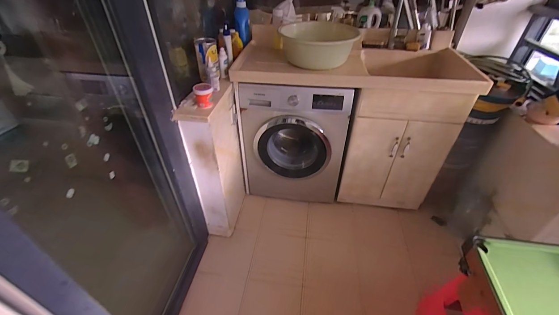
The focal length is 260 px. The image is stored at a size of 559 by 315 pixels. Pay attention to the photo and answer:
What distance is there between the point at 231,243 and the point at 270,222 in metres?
0.264

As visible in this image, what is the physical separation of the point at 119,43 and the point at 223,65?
21.36 inches

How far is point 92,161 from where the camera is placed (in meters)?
1.005

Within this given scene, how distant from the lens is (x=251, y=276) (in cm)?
136.3

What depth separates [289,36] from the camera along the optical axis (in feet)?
4.059

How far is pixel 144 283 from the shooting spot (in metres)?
1.418

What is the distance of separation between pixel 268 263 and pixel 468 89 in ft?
4.172

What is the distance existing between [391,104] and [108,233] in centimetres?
148.8

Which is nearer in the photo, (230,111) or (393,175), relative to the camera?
(230,111)

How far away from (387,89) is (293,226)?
94.1cm

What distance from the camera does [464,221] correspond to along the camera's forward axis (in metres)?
1.466

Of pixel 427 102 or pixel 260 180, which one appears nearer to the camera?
pixel 427 102

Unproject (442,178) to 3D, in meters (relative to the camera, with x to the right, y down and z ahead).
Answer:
(0.994, 0.127, 1.579)

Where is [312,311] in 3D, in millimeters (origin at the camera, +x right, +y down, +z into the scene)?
(159, 732, 1234)

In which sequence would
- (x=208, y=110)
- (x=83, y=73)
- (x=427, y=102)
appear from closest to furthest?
(x=208, y=110) < (x=427, y=102) < (x=83, y=73)

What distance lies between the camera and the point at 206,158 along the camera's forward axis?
1200 mm

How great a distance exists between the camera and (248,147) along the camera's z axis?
1.530m

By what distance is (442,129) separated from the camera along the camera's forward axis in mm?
1261

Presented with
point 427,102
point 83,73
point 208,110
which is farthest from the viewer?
point 83,73

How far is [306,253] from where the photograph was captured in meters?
1.449

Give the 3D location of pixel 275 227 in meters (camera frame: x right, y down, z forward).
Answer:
(-0.026, 0.432, 1.597)

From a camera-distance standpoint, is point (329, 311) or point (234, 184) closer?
point (329, 311)

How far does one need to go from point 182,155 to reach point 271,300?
2.671 ft
